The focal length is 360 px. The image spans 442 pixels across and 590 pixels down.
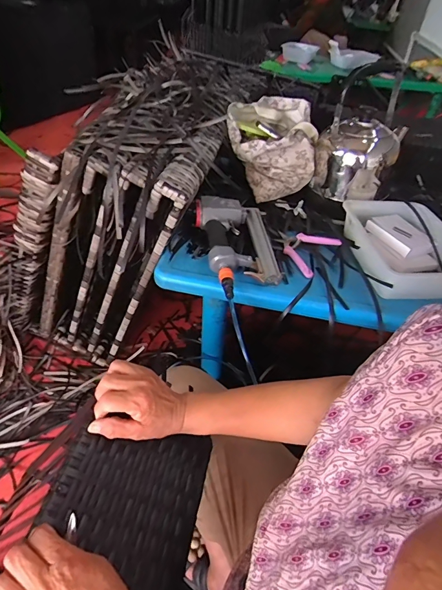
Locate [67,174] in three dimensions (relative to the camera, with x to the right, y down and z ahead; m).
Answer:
(-0.316, -0.248, 0.747)

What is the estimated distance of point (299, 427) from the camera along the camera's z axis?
1.535 feet

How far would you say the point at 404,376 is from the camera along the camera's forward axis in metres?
0.241

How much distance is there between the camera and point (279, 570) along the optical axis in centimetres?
28.1

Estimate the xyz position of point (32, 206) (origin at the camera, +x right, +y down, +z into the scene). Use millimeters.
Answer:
(-415, -194, 798)

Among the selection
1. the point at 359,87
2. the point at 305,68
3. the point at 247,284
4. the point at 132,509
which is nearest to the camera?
the point at 132,509

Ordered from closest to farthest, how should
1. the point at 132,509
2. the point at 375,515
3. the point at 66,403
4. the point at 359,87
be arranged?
the point at 375,515 → the point at 132,509 → the point at 66,403 → the point at 359,87

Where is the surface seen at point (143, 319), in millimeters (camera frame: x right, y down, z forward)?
(-266, 83, 1240)

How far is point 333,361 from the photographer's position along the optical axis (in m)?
1.291

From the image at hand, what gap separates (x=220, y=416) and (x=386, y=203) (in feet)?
2.093

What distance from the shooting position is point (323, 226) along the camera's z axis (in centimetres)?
87.8

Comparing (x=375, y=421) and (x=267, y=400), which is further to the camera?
(x=267, y=400)

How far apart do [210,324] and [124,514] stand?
50.6 cm

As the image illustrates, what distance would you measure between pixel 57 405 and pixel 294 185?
87.5 cm

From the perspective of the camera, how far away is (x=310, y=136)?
0.906 meters

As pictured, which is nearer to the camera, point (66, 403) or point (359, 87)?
point (66, 403)

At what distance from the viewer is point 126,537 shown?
0.418 m

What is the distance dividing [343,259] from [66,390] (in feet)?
2.762

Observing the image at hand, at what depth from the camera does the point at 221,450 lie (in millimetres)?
566

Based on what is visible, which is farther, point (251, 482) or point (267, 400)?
point (251, 482)

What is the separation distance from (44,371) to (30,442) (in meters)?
0.226

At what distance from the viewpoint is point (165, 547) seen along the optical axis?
0.433m

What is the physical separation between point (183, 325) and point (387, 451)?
107.0 cm
